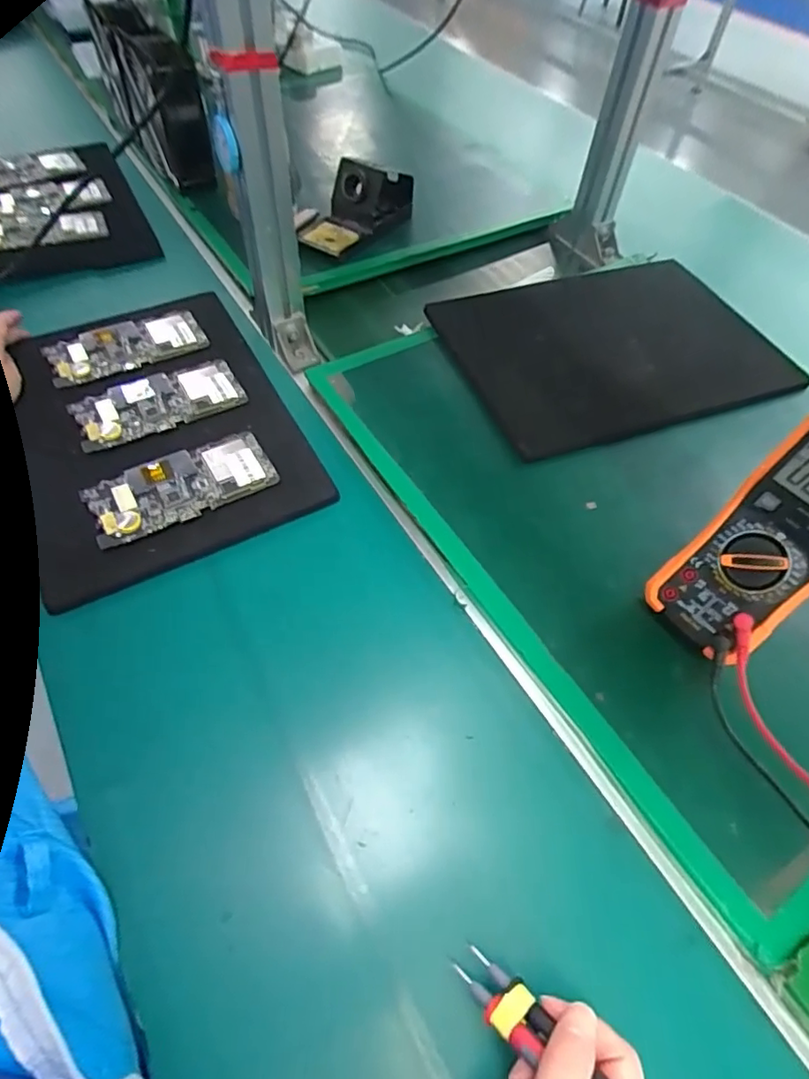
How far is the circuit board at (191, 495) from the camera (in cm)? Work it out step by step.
Endpoints: (93, 519), (266, 456)
True size ≈ 16.6 cm
Size in the image = √((266 - 93)² + (519 - 456)²) = 184 px
Focal length ≈ 570 px
Distance from the camera = focal length × true size / size in the image = 570 × 16.6 / 184 = 51.4 cm
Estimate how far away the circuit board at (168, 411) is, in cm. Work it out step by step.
Endpoints: (77, 428), (236, 379)
True size ≈ 16.9 cm
Size in the image = √((236 - 77)² + (428 - 379)²) = 166 px
Distance from the camera = focal length × true size / size in the image = 570 × 16.9 / 166 = 58.0 cm
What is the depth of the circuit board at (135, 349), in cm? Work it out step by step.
Endpoints: (50, 367), (198, 324)
True size ≈ 17.0 cm
Size in the image = √((198 - 50)² + (367 - 324)²) = 154 px
Distance from the camera = focal length × true size / size in the image = 570 × 17.0 / 154 = 62.9 cm
